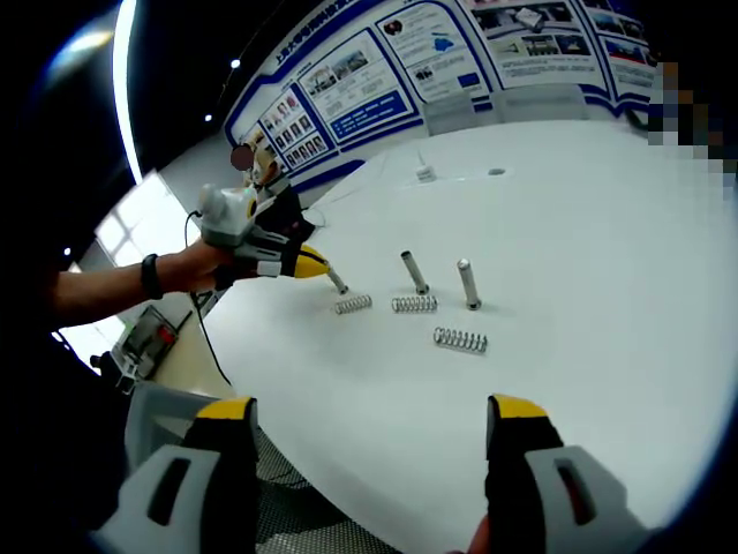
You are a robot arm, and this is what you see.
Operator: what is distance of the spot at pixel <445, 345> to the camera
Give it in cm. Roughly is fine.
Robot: 22 cm, roughly.
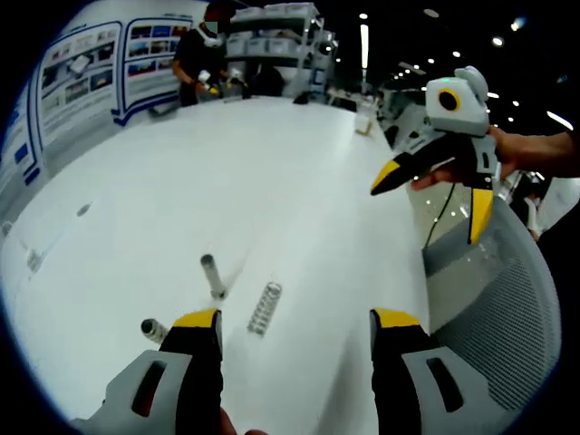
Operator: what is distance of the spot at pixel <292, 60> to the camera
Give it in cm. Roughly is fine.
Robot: 163 cm, roughly.
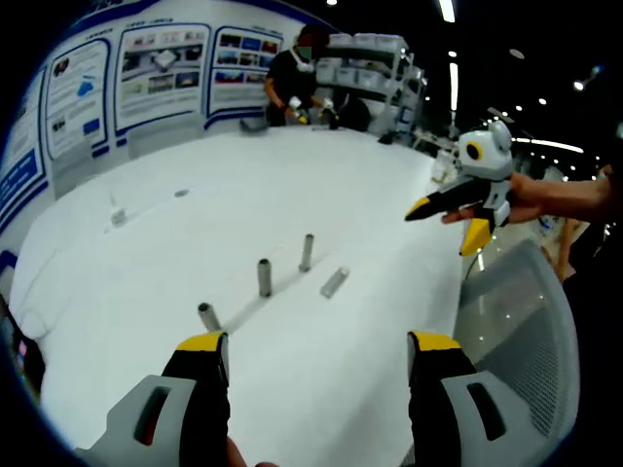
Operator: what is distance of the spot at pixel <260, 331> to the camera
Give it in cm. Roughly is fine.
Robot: 21 cm, roughly.
